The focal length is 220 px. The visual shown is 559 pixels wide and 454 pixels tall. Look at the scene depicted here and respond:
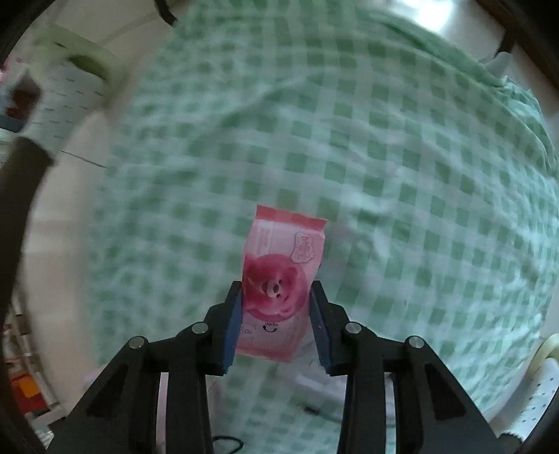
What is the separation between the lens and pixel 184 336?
70 mm

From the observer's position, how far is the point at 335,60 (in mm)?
131

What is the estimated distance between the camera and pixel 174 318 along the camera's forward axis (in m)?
0.163

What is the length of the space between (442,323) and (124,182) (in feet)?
1.034

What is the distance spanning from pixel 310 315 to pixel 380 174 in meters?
0.103

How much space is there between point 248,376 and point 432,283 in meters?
0.164

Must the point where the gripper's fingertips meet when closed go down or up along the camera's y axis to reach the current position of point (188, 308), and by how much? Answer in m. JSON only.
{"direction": "down", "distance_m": 0.024}

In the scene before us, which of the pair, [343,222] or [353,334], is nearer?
[353,334]

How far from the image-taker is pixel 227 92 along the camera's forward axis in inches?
5.92

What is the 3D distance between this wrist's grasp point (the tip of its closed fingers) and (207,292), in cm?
6.1

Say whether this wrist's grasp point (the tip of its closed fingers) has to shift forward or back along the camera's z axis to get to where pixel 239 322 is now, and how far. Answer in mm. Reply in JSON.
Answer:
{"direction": "back", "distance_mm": 29}

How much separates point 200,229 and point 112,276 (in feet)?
0.419

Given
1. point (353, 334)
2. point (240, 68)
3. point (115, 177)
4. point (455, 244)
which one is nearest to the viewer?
point (353, 334)

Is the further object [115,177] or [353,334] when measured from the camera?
[115,177]

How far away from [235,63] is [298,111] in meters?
0.086

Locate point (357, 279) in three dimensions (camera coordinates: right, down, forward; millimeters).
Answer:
(55, 30, 136)

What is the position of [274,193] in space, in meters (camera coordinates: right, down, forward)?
(-0.001, -0.029, 0.146)

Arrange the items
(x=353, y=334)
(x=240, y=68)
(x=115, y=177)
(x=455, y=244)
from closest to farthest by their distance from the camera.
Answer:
(x=353, y=334), (x=455, y=244), (x=240, y=68), (x=115, y=177)

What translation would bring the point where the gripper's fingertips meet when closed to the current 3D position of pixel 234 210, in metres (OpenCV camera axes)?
(-0.031, -0.054, 0.022)

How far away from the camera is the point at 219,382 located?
6.09 inches

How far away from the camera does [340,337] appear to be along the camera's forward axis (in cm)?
7.4

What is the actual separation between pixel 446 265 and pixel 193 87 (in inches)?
10.48

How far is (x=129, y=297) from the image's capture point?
17.4cm

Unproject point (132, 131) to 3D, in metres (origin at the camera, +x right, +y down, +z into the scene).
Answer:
(-0.154, -0.111, 0.173)

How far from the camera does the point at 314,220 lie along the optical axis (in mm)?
113

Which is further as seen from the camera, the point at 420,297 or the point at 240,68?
the point at 240,68

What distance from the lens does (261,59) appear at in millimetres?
144
